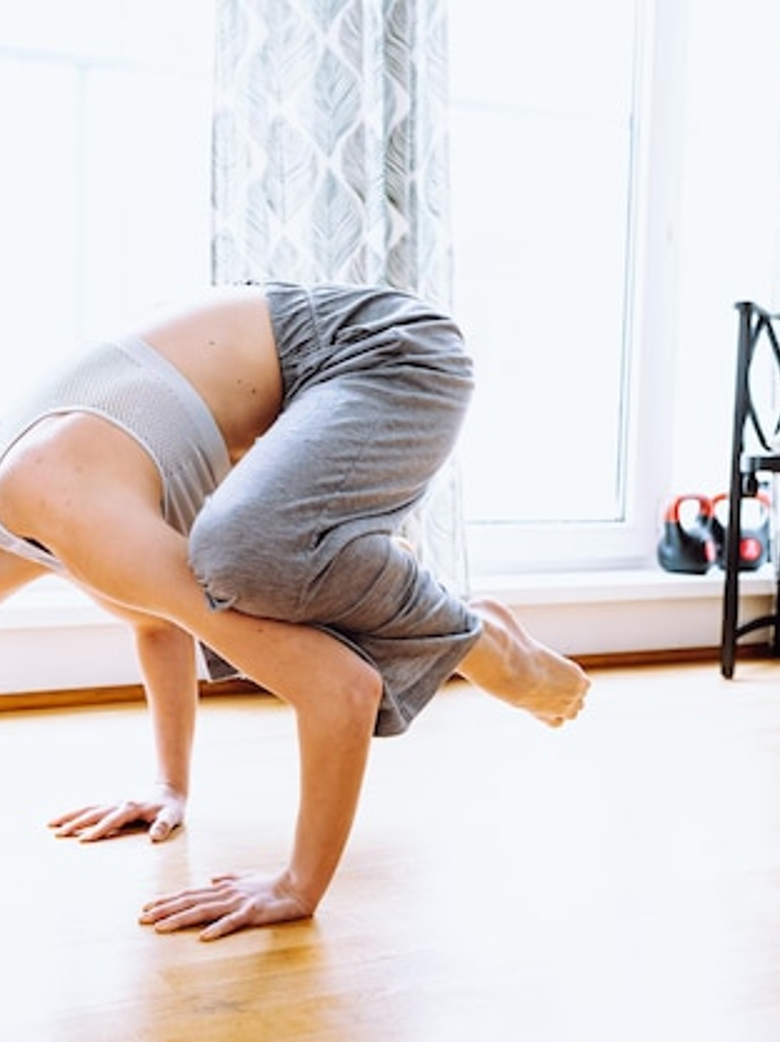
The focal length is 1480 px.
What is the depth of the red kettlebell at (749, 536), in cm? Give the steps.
Edges: (754, 495), (754, 571)
Real size ≈ 18.0 cm
Size in pixels = 571 - 495 = 76 px
Distance = focal length * real size / size in pixels = 1480 * 18.0 / 76 = 350.5 cm
